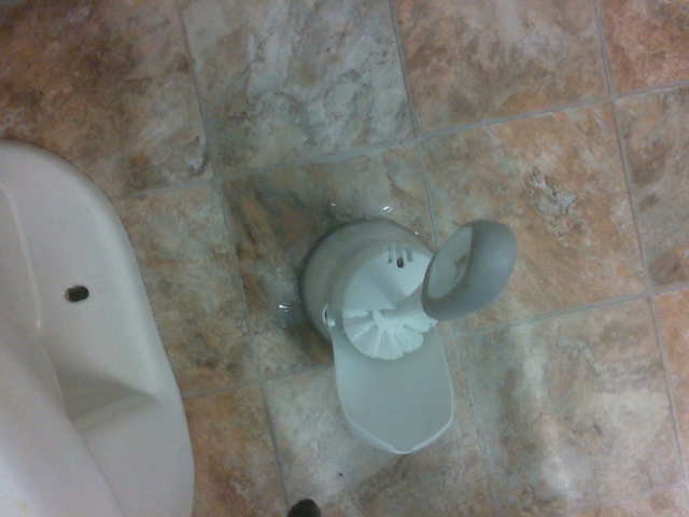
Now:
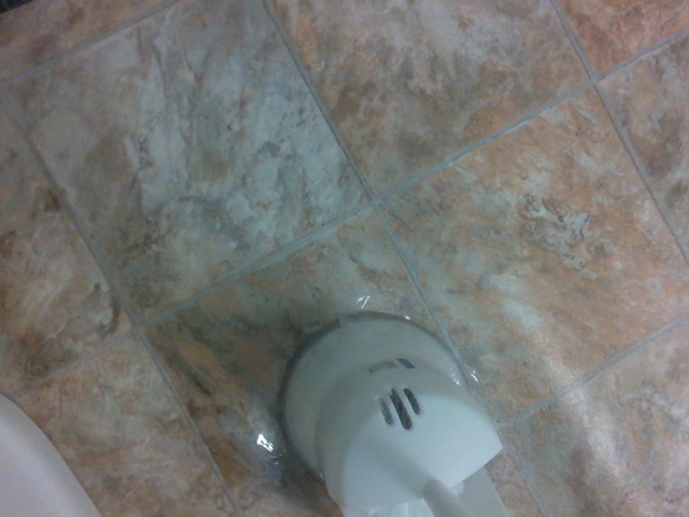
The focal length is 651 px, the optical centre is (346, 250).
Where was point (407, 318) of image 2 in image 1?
[416, 233]
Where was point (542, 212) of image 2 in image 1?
[541, 185]
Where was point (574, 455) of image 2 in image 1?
[510, 372]
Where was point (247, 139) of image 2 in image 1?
[338, 63]
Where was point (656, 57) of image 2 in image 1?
[665, 94]
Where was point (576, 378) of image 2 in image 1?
[528, 316]
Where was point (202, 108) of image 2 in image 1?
[313, 29]
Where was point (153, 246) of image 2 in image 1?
[246, 121]
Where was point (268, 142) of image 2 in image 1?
[353, 70]
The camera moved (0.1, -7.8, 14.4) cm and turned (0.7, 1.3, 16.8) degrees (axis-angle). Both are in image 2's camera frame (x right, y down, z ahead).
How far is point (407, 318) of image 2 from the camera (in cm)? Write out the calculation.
In image 1: (416, 233)
Lens distortion: small
With the camera's turn undone = (416, 233) rotated by (-0.7, -1.3, -16.8) degrees = (395, 224)
Parallax in y = 224 - 318 = -94 px
Pixels from centre = 224 - 250 = -26 px
Depth = (focal length * move down - pixels from centre * move ahead) / parallax = (651 * (-7.8) - (-26) * 14.4) / (-94) = (-5077.8 - (-374.4)) / (-94) = -4703.4 / (-94) = 50.0 cm
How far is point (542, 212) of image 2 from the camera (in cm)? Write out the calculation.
In image 1: (541, 185)
Lens distortion: small
With the camera's turn undone = (541, 185) rotated by (-0.7, -1.3, -16.8) degrees = (499, 142)
Parallax in y = 142 - 212 = -70 px
Pixels from centre = 142 - 250 = -108 px
Depth = (focal length * move down - pixels from centre * move ahead) / parallax = (651 * (-7.8) - (-108) * 14.4) / (-70) = (-5077.8 - (-1555.2)) / (-70) = -3522.6 / (-70) = 50.3 cm
